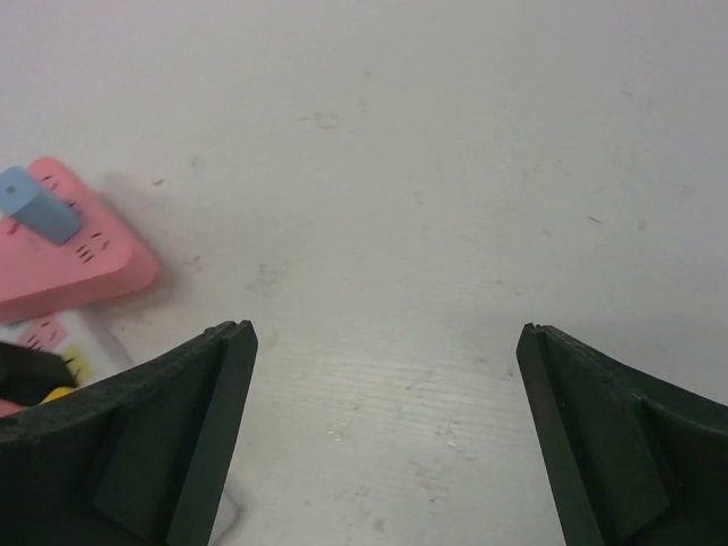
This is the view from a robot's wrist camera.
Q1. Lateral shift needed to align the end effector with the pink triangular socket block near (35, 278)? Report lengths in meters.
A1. left 0.252 m

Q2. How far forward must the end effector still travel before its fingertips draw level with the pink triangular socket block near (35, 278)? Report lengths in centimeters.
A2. roughly 13.8 cm

